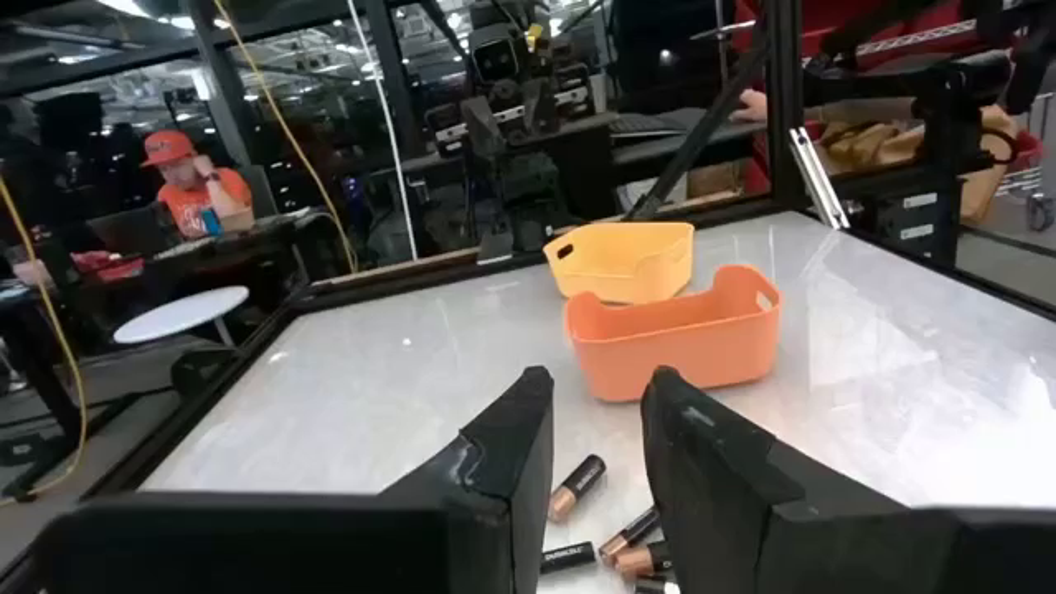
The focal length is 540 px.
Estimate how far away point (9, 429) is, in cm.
255.5
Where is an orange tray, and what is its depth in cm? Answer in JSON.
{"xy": [705, 332], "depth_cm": 37.5}
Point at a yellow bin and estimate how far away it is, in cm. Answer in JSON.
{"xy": [599, 254], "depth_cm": 65.9}
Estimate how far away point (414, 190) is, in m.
1.09
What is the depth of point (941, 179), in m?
0.73
